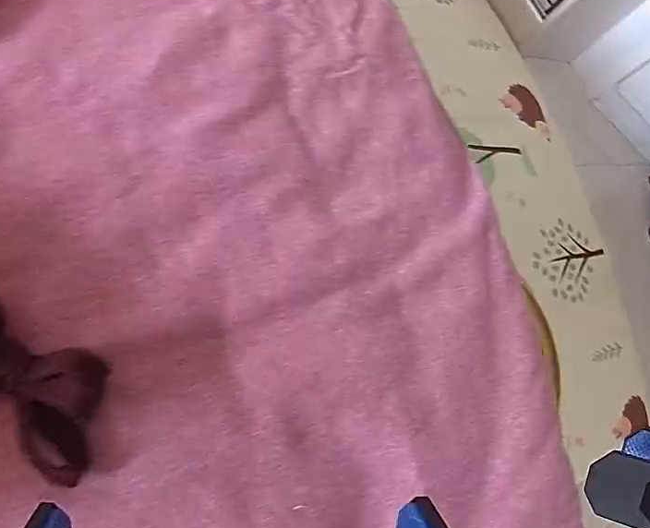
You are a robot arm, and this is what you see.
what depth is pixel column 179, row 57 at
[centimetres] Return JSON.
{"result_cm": 31}
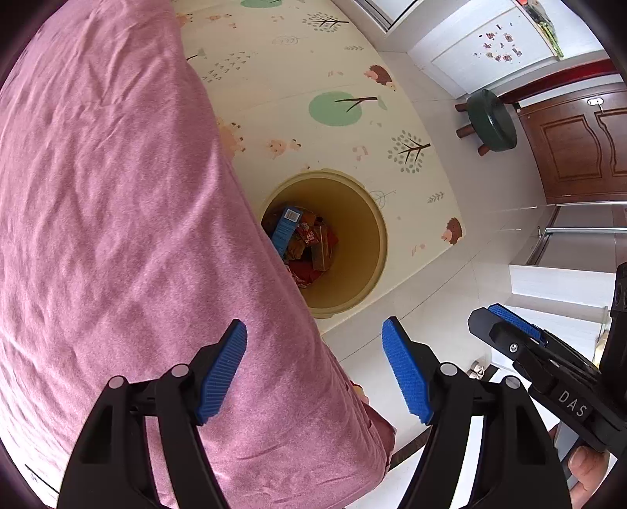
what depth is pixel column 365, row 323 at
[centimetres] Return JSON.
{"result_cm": 82}
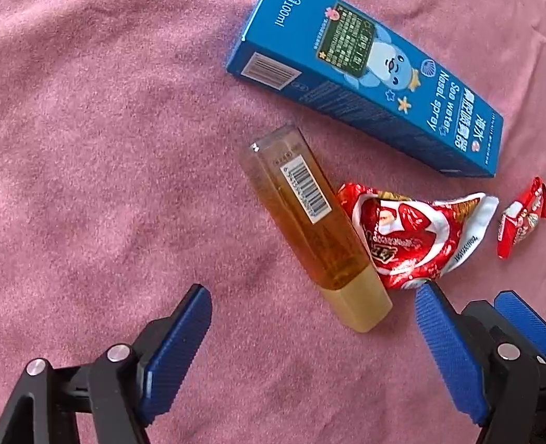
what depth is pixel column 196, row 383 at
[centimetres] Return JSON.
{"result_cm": 17}
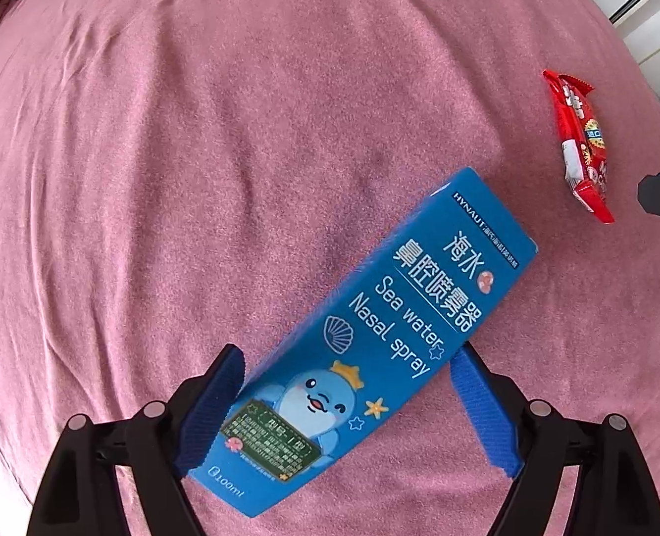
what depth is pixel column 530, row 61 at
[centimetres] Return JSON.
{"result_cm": 14}
